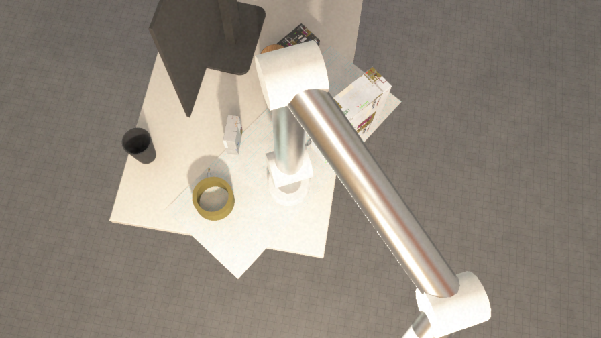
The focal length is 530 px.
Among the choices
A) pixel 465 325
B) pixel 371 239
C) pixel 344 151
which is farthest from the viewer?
pixel 371 239

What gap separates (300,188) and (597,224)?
63.68 inches

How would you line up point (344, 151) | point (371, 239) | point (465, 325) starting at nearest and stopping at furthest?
point (344, 151)
point (465, 325)
point (371, 239)

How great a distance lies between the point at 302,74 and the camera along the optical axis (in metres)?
0.733

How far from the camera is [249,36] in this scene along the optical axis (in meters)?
1.449

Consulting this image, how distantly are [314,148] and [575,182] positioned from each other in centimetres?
153.9

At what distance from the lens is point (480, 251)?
2220 millimetres

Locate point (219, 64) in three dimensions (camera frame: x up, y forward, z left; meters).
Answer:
(0.279, 1.419, 0.216)

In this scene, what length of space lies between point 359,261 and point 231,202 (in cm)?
106.4

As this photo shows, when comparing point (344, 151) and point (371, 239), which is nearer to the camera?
point (344, 151)

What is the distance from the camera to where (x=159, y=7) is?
92.8 centimetres

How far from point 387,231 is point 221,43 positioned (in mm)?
853

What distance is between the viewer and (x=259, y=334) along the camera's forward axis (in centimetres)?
209.4

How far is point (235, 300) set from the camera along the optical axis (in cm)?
213.4

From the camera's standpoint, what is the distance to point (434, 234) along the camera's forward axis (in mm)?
2239

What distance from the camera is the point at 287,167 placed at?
1093 millimetres

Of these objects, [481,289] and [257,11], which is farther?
[257,11]

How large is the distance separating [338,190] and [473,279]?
1477 millimetres

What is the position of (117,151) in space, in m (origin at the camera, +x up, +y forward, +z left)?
(0.075, 2.324, 0.804)

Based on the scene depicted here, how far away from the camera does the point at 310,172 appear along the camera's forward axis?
115.3 centimetres

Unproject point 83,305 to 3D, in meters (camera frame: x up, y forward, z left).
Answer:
(-0.544, 2.114, 0.865)

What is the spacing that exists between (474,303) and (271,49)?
777 mm

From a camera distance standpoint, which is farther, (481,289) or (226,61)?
(226,61)
